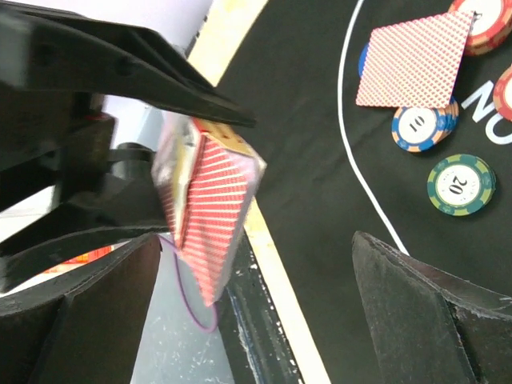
Could you tell me the width of the chips at pixel [461, 185] in cm? Round it. Reply in plain English.

The chips at pixel [461, 185] is approximately 4 centimeters in width.

